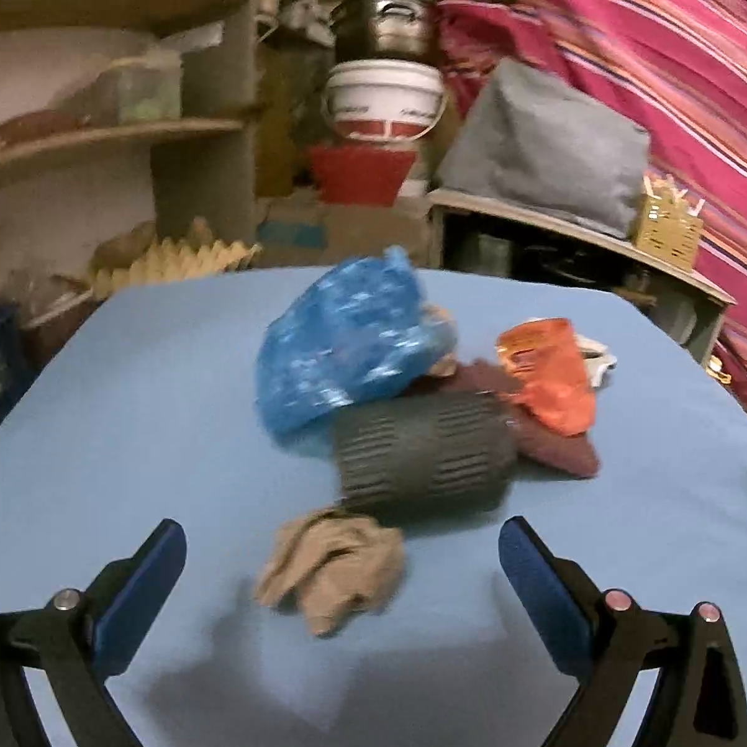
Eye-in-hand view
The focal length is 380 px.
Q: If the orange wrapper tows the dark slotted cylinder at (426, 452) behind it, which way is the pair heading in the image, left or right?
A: right
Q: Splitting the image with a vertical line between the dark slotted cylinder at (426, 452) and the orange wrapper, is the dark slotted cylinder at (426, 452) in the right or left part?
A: left
